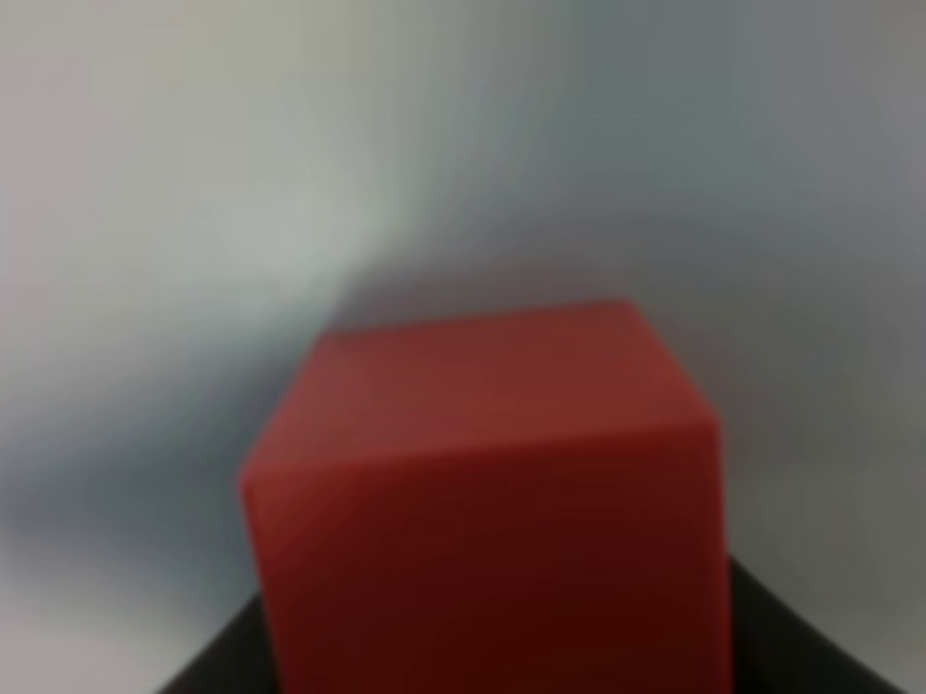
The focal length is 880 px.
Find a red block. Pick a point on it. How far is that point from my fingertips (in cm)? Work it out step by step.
Where the fingertips would meet: at (484, 567), depth: about 12.0 cm
Red block: at (483, 498), depth: about 9.1 cm
Forward = object depth - fingertip depth = 9.1 - 12.0 = -2.9 cm
Right of the fingertips: about -0.1 cm
Down from the fingertips: about -1.4 cm
Total distance = sqrt(forward^2 + right^2 + down^2) = sqrt((-2.9)^2 + (-0.1)^2 + (-1.4)^2) = 3.2 cm
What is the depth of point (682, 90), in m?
0.127
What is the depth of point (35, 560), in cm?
14.3
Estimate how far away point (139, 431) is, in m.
0.138
